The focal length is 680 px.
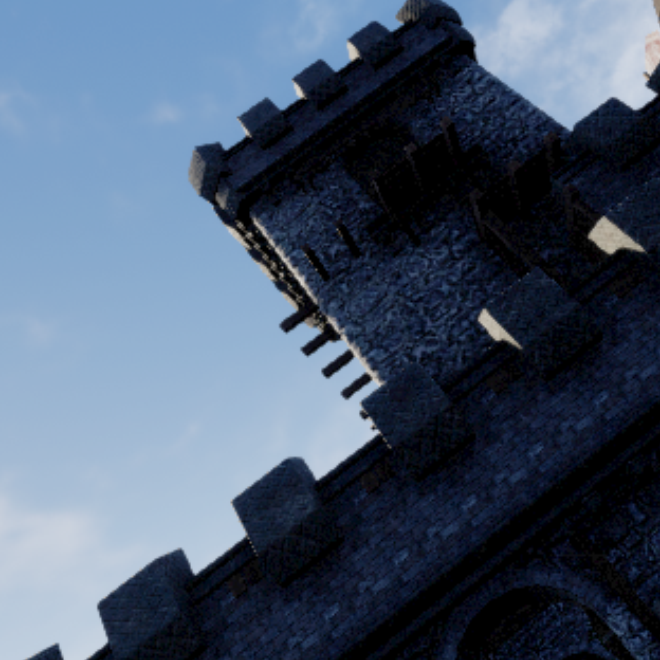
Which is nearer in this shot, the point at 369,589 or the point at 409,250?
the point at 369,589

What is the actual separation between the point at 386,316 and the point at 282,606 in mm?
9989

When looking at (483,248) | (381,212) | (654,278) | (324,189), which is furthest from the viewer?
(324,189)

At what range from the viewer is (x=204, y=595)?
12.7 meters

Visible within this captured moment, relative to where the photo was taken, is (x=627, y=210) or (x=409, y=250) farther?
(x=409, y=250)

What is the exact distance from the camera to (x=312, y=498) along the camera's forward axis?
12.3 metres

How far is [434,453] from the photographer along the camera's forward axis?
12025 mm

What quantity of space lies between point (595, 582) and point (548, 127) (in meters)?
15.3

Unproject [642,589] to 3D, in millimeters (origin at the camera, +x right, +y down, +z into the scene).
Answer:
(5074, 4172, 10501)

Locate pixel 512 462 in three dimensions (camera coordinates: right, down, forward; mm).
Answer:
(3296, 2329, 11746)

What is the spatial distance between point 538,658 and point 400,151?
2039cm

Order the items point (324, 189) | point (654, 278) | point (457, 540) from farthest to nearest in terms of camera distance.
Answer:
point (324, 189), point (654, 278), point (457, 540)

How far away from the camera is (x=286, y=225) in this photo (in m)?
23.4

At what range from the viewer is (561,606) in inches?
1053

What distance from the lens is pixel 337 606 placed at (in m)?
11.8

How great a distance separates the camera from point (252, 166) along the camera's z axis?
81.1 ft

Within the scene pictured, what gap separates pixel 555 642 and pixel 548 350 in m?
19.3

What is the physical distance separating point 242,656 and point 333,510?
2851 millimetres

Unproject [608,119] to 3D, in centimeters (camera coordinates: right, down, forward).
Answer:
(743, -560, 1716)

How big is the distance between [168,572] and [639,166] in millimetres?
14545

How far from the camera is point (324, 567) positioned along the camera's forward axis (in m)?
12.2

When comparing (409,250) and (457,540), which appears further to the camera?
(409,250)

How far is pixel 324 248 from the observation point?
22.3 meters
